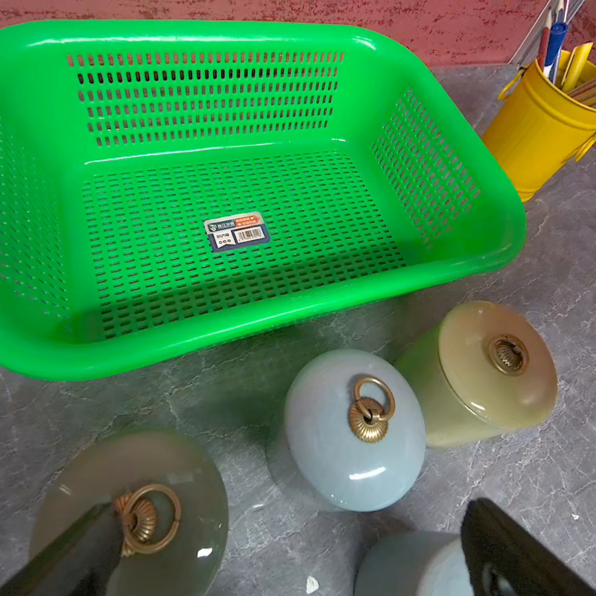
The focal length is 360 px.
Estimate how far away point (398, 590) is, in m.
0.18
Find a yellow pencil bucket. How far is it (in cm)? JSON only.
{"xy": [545, 129], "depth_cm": 36.4}
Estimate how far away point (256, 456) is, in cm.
25.7
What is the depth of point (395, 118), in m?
0.36
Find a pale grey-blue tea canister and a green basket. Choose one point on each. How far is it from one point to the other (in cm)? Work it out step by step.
Pale grey-blue tea canister: pixel (346, 447), depth ≈ 17.8 cm
Green basket: pixel (123, 134), depth ≈ 32.7 cm
Difference in the image plane ≈ 28.2 cm
Depth difference = 32.7 - 17.8 = 14.9 cm
Total distance = sqrt(difference in the image plane^2 + depth difference^2) = sqrt(28.2^2 + 14.9^2) = 31.9 cm
